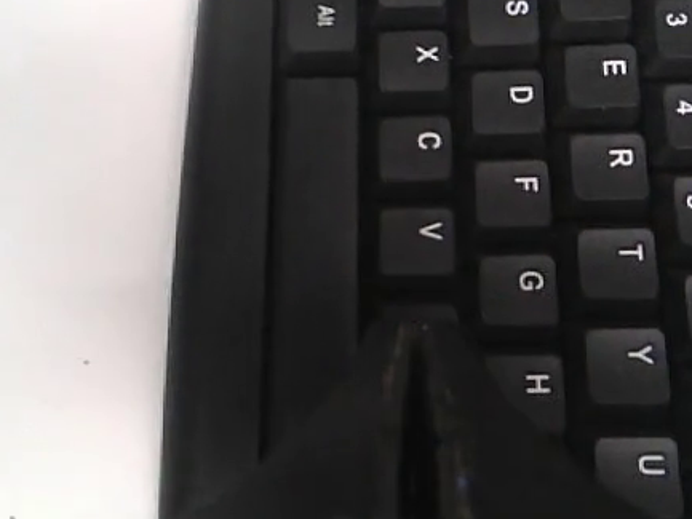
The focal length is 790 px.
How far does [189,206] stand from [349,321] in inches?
1.68

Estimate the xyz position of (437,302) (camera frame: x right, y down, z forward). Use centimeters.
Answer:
(1.7, 0.8, 15.0)

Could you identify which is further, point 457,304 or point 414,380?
point 457,304

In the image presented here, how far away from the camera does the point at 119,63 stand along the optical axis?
18.7 centimetres

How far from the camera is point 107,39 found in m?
0.188

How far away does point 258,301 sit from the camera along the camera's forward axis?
157mm

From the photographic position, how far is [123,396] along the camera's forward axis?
17.2cm

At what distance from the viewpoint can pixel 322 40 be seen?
16.3 centimetres

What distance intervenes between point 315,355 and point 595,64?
8.0 cm

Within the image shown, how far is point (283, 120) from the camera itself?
16.2cm

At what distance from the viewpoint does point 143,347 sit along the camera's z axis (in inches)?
6.84

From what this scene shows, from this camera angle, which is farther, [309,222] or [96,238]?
[96,238]

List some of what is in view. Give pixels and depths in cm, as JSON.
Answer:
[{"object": "keyboard", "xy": [517, 90], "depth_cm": 15.5}]

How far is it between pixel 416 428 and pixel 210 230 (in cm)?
7.6

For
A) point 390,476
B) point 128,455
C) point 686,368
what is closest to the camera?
point 390,476

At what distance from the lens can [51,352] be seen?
176mm

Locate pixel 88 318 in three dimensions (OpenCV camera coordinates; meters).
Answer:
(-0.055, 0.012, 0.176)
